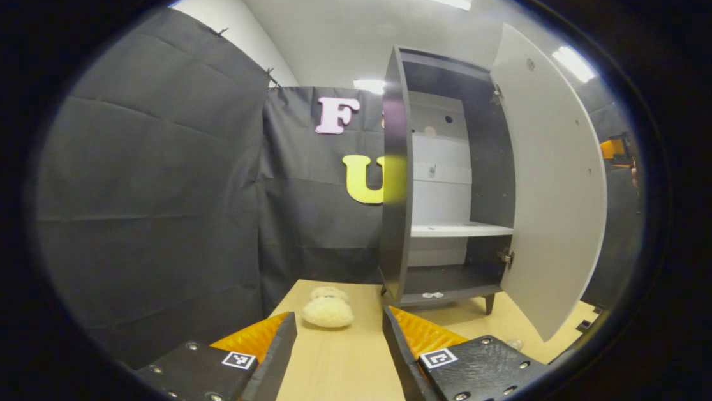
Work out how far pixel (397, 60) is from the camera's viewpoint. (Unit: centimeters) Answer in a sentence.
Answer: In this image, the depth of pixel (397, 60) is roughly 50.2 centimeters.
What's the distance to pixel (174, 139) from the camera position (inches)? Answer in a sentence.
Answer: Relative to the camera, pixel (174, 139) sits at a depth of 20.1 inches.
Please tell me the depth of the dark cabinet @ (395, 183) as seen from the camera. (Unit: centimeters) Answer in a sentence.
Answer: The dark cabinet @ (395, 183) lies at roughly 60.2 centimeters from the camera.
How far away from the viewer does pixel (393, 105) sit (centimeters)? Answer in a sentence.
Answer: Measured from the camera, pixel (393, 105) is 60.2 centimeters away.
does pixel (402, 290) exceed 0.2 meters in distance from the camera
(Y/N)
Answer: Y.
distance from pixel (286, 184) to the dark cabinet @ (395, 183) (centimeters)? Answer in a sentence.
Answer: The distance of pixel (286, 184) from the dark cabinet @ (395, 183) is about 68.7 centimeters.
